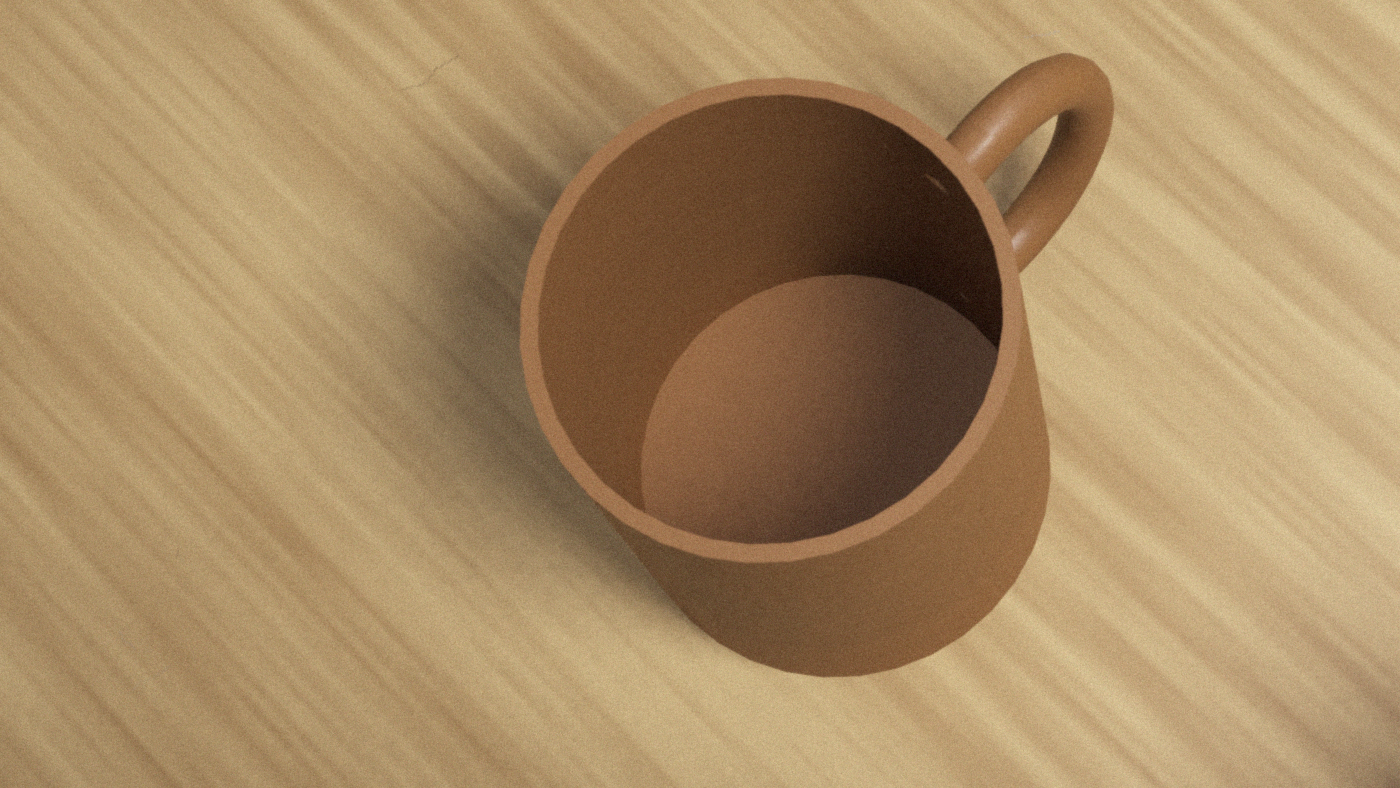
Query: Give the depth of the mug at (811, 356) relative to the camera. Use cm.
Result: 60.1 cm
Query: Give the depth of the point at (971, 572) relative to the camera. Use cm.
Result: 54.8 cm
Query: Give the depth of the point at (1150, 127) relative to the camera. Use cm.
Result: 60.7 cm
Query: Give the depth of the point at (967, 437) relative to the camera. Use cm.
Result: 48.9 cm
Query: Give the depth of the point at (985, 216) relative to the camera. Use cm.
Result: 49.9 cm
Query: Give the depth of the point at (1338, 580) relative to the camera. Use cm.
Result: 57.7 cm
